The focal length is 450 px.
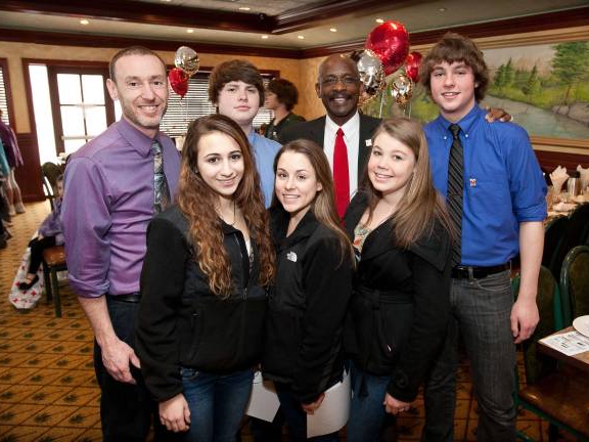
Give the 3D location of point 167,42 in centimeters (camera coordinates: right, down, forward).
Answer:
(-292, -410, 1027)

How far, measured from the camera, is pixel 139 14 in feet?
26.1

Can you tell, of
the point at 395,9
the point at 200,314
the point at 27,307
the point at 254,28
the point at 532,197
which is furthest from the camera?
the point at 254,28

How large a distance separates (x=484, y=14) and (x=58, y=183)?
664cm

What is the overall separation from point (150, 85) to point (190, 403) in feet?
3.98

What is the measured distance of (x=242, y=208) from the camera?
66.1 inches

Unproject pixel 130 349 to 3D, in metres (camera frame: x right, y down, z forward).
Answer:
(-0.63, 0.49, 1.71)

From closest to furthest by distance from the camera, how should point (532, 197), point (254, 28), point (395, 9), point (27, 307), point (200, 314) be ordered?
point (200, 314), point (532, 197), point (27, 307), point (395, 9), point (254, 28)

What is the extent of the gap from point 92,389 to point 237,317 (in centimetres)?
217

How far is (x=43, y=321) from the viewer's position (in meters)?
4.24

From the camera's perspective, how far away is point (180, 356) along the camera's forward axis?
1486mm

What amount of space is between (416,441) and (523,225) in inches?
54.7

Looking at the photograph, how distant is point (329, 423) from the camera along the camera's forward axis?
5.44 ft

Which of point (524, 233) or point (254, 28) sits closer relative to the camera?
point (524, 233)

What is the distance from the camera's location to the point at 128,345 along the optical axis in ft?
5.72

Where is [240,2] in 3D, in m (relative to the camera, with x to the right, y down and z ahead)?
(-0.93, -3.79, 7.75)

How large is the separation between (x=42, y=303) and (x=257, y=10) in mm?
6464

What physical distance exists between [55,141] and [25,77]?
54.0 inches

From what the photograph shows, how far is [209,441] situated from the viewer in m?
1.60

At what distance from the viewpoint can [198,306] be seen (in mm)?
1472

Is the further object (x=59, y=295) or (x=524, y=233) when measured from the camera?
(x=59, y=295)

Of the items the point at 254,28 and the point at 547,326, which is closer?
the point at 547,326

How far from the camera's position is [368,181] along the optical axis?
1849 millimetres
